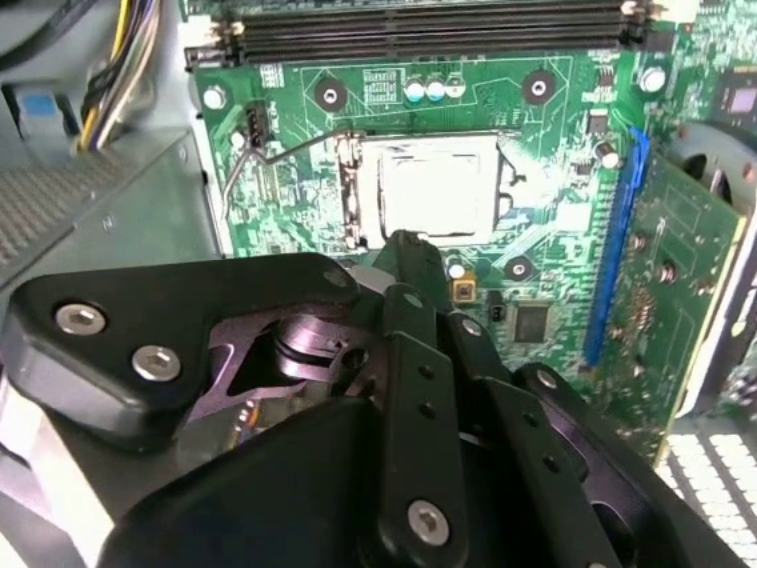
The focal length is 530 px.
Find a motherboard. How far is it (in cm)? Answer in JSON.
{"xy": [497, 128], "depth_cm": 19.5}
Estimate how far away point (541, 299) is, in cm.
23.6
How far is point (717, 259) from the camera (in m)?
0.144
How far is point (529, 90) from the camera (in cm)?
18.7
